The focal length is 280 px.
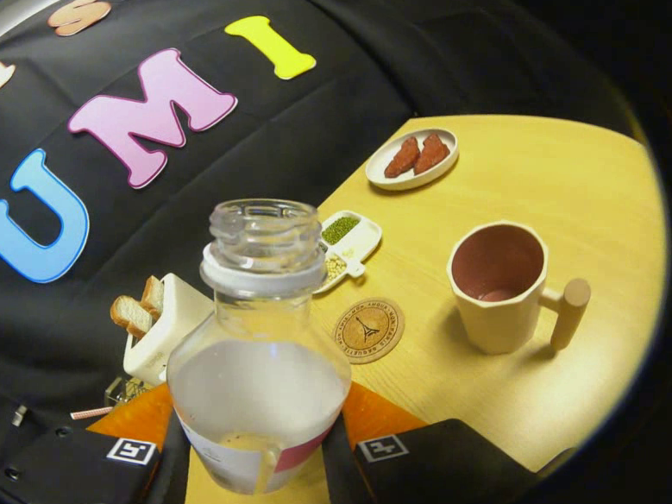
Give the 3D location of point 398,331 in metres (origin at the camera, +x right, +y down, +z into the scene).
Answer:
(0.073, 0.099, 0.300)

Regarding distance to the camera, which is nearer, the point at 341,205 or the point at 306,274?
the point at 306,274

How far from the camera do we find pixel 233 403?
0.069 metres

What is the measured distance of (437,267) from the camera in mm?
345

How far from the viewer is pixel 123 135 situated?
44.1cm

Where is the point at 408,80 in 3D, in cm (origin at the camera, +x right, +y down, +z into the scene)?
(32.0, -70.5, 83.5)

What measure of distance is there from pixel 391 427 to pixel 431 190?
45.7cm

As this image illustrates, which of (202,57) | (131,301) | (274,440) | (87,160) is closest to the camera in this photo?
(274,440)

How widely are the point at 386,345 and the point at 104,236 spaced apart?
60.1cm

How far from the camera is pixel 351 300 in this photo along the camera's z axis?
378 millimetres

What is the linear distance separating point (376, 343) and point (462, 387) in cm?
11.9

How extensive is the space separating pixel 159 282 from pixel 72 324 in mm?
403

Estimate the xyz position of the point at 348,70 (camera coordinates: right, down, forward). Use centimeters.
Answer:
(8.8, -65.7, 72.9)

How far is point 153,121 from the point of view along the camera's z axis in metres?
0.471

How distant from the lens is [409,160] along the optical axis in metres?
0.545

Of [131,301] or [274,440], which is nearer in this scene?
[274,440]

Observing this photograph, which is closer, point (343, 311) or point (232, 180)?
point (343, 311)

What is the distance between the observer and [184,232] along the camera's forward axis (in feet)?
1.848

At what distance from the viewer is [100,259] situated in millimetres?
463

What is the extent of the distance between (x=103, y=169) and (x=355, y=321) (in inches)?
23.92

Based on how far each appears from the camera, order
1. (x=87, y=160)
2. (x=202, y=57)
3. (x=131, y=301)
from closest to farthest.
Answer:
(x=131, y=301), (x=87, y=160), (x=202, y=57)

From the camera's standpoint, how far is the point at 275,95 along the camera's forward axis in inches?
24.38

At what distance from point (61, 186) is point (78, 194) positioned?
51mm
